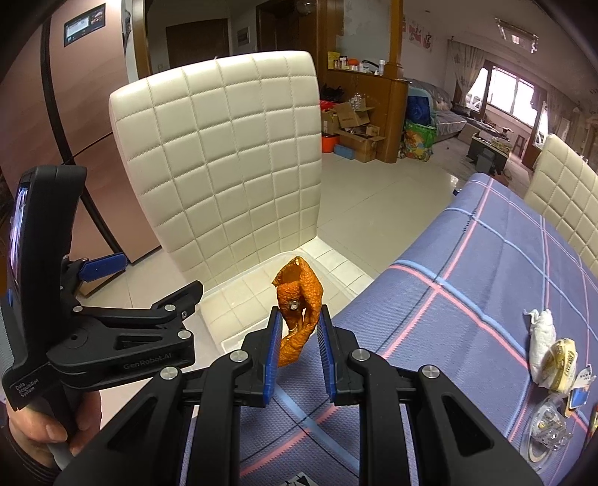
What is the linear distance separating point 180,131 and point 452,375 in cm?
44.8

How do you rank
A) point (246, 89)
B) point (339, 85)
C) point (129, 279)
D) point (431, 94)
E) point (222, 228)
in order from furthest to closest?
1. point (431, 94)
2. point (339, 85)
3. point (129, 279)
4. point (222, 228)
5. point (246, 89)

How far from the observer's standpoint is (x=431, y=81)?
308.7 cm

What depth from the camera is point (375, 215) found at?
1.486 metres

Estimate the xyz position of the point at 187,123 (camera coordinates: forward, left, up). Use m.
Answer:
(0.291, 0.176, 0.207)

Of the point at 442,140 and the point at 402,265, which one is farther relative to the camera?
the point at 442,140

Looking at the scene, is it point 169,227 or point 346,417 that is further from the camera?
point 169,227

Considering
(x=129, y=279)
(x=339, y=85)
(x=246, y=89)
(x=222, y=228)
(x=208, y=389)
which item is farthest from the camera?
(x=339, y=85)

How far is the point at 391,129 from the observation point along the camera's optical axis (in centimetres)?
180.0

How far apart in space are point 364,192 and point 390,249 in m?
0.598

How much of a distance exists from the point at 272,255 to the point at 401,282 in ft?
1.437

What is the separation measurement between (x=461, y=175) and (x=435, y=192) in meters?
0.794

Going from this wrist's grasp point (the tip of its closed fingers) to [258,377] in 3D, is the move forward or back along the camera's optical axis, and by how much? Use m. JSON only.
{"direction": "back", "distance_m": 0.061}

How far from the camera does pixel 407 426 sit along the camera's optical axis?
10.9 cm

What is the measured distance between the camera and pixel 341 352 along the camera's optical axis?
8.0 centimetres

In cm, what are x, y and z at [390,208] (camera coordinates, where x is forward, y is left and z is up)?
(153.8, -65.9, 33.0)

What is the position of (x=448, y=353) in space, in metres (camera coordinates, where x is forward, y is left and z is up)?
(0.145, -0.121, -0.081)

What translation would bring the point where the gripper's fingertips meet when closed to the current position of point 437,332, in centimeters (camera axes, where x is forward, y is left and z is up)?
(3.0, -11.5, -2.9)

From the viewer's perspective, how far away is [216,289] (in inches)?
21.09

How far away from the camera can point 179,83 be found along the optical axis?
0.247 metres

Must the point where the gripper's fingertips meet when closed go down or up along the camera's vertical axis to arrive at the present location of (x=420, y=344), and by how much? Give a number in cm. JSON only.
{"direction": "down", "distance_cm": 3.5}

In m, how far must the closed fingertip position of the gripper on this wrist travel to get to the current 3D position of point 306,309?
0.021

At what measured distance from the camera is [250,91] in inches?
12.62

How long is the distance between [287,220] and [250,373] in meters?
0.496

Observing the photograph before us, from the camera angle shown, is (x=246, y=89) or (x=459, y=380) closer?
(x=459, y=380)

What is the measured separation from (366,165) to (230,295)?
74.91 inches

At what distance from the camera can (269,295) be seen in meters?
0.542
